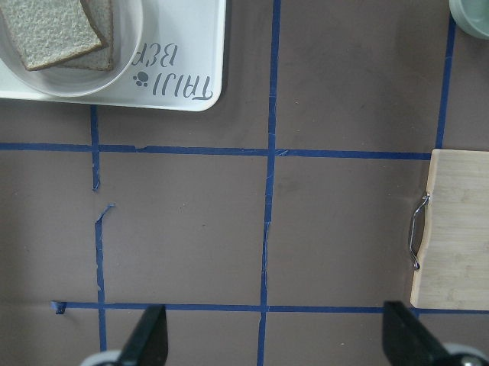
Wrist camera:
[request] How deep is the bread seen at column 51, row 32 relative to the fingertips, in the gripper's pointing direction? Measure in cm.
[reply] 29.3
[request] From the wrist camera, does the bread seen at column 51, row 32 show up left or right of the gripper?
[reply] left
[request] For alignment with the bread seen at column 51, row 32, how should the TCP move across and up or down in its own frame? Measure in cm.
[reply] left 24.9 and up 21.0
